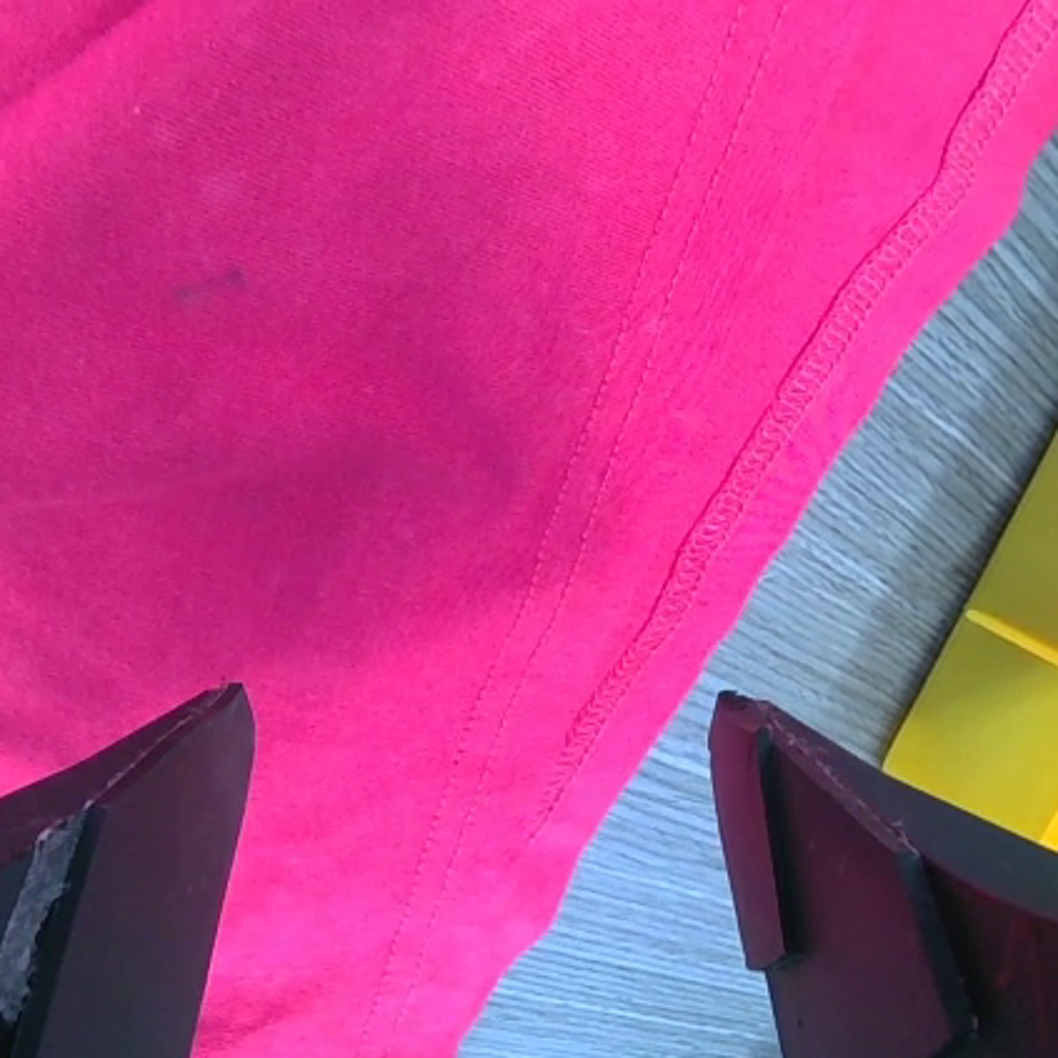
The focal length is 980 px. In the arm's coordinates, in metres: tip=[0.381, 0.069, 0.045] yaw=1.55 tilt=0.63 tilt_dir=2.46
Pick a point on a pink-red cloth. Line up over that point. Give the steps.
Pink-red cloth: at (388, 363)
Going straight down, the gripper lands at: (420, 643)
Gap right in the picture ≈ -0.004 m
Gap up in the picture ≈ 0.048 m
Picture right, in the arm's axes = (cos(yaw), sin(yaw)) = (cos(1.55), sin(1.55)) = (0.021, 1.000)
Picture up, in the arm's axes = (-sin(yaw), cos(yaw)) = (-1.000, 0.021)
Move = gap right × picture right + gap up × picture up = -0.004 × (0.021, 1.000) + 0.048 × (-1.000, 0.021) = (-0.048, -0.003) m
Goal = tip + move = (0.381, 0.069) + (-0.048, -0.003) = (0.333, 0.066) m
Distance to move = √((-0.048)² + (-0.003)²) = 0.048 m
Lined up before the move (within 0.02 m)? 0.048 ≥ 0.02, so no
